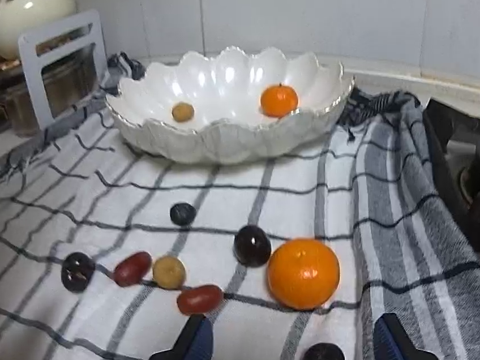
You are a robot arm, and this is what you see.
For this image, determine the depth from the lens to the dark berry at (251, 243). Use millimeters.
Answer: around 235 millimeters
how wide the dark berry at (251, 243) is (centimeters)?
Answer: around 2.5 centimeters
